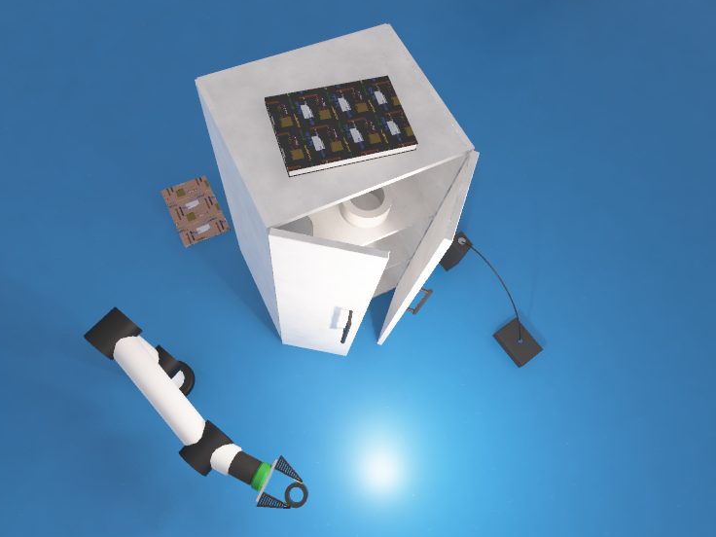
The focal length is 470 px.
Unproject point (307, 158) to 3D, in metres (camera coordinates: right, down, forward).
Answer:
(-0.082, -0.180, 0.769)

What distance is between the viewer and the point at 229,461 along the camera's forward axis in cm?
100.9

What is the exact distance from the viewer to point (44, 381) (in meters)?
1.260

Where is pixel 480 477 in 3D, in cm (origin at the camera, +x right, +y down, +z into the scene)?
(33.5, 57.3, 129.9)

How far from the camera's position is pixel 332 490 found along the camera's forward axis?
1.242 m

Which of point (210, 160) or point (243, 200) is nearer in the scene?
point (243, 200)

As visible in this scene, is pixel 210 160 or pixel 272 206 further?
pixel 210 160

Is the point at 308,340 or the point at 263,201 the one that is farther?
the point at 308,340

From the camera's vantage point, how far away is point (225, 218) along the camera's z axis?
4.952 feet

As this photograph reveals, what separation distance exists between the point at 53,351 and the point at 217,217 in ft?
1.951

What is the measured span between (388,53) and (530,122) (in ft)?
3.616

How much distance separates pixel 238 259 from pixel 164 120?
1.946 feet

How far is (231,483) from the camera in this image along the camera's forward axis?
1220 mm

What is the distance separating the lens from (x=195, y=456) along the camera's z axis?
3.285ft

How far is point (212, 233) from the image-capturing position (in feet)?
4.826

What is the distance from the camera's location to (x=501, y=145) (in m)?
1.754

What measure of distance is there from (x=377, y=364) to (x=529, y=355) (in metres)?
0.455

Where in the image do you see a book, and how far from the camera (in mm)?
(340, 125), 802 mm
